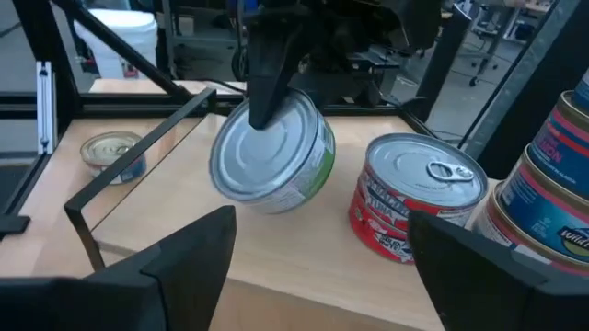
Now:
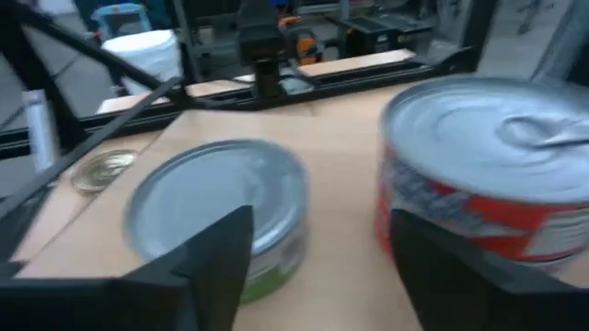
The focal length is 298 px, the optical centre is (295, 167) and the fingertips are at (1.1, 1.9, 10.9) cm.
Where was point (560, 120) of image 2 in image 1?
[456, 168]
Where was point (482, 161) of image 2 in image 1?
[416, 183]
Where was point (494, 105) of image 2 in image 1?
[428, 154]
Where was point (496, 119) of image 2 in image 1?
[427, 162]
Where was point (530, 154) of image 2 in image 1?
[438, 183]
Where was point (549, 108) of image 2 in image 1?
[454, 161]
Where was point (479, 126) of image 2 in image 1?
[418, 164]
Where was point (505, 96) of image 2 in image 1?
[436, 150]
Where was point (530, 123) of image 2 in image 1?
[442, 167]
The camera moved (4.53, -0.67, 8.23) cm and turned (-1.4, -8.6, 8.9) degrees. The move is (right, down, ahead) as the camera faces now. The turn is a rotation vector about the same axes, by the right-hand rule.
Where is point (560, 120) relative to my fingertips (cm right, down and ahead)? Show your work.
In image 1: (456, 168)
Lens distortion: small
Corrected for the turn = (456, 168) rotated by (1.4, 8.6, -8.9) degrees = (517, 129)
Shift in x = 517 − 560 = -43 px
Pixels from centre = 517 − 295 = 222 px
Depth = (focal length × move right − pixels from centre × move ahead) / shift = (298 × 4.53 − 222 × 8.23) / (-43) = (1349.94 − 1827.06) / (-43) = -477.12 / (-43) = 11.1 cm
Right of the camera = (x − centre x) × depth / focal length = (560 − 295) × 11.1 / 298 = 9.9 cm
Down from the camera = (y − centre y) × depth / focal length = (120 − 167) × 11.1 / 298 = -1.8 cm
Offset = (right, down, depth) − fingertips = (9.9, -1.8, 11.1) − (1.1, 1.9, 10.9) = (8.8, -3.7, 0.2) cm
Would closing now pinch that exact spot? no
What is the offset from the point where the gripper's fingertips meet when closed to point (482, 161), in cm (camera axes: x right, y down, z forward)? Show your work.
In image 1: (416, 183)
Lens distortion: small, but the shift is too small to rely on once the turn is undone
Estimated depth ≈ 10.0 cm
Right of the camera = (x − centre x) × depth / focal length = (482 − 295) × 10.0 / 298 = 6.3 cm
Down from the camera = (y − centre y) × depth / focal length = (161 − 167) × 10.0 / 298 = -0.2 cm
Offset = (right, down, depth) − fingertips = (6.3, -0.2, 10.0) − (1.1, 1.9, 10.9) = (5.2, -2.1, -0.9) cm
Would closing now pinch that exact spot? no
